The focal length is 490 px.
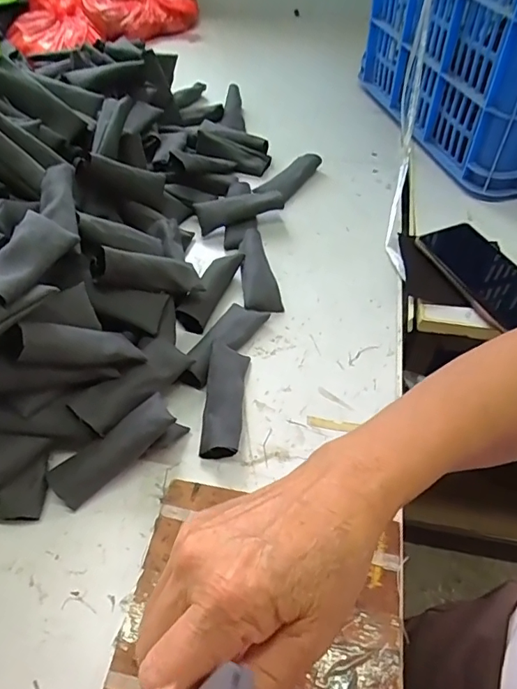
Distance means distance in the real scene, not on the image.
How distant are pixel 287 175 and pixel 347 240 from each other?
13.3 centimetres

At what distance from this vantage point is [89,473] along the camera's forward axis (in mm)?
382

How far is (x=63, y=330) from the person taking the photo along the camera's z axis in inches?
14.87

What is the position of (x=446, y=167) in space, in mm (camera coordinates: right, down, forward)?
(249, -236, 659)

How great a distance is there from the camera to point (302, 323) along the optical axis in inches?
20.15

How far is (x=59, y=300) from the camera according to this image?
39.5 cm

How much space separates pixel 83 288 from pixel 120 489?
17.2 cm

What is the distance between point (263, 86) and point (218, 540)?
1042 mm

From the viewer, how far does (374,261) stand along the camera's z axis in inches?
22.48

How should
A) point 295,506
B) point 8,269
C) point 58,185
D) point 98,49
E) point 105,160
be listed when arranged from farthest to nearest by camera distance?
point 98,49, point 105,160, point 58,185, point 8,269, point 295,506

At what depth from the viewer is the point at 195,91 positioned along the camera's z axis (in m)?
0.834

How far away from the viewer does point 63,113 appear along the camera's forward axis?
0.557 meters

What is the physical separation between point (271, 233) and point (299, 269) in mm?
73

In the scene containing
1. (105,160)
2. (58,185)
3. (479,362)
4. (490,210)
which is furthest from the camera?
(490,210)

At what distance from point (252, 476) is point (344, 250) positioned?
0.302m

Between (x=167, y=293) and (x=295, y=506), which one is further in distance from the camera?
(x=167, y=293)

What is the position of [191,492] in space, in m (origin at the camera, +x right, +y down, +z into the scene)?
(-0.052, 0.115, 0.384)

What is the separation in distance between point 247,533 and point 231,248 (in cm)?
43.4

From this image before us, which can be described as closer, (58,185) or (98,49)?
(58,185)

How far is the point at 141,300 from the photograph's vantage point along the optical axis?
0.456 metres

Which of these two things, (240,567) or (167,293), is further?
(167,293)

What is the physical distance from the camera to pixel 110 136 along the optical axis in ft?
1.795

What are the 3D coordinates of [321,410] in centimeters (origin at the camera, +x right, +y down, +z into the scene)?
(5.6, 5.9, 44.4)
